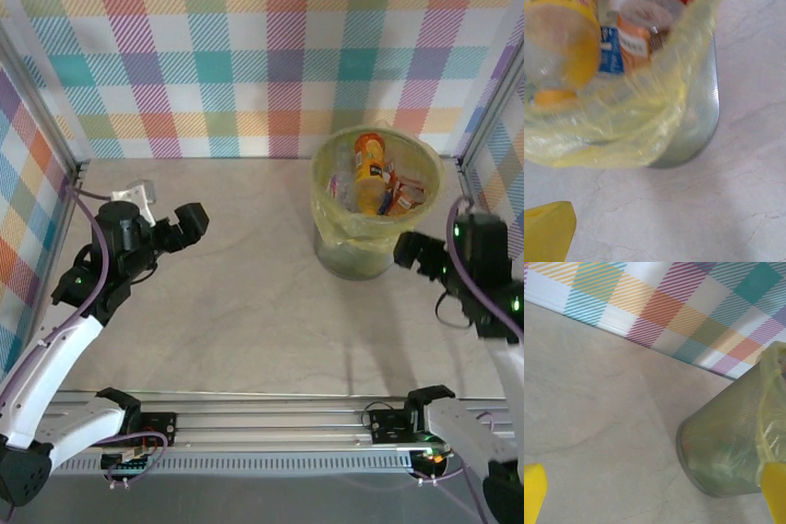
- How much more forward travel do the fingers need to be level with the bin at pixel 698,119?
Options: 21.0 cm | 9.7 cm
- 21.0 cm
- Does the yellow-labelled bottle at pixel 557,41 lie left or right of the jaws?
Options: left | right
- left
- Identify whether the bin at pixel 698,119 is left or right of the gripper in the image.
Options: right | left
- right
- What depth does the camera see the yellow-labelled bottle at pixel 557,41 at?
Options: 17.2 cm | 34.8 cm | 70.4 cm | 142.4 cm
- 17.2 cm
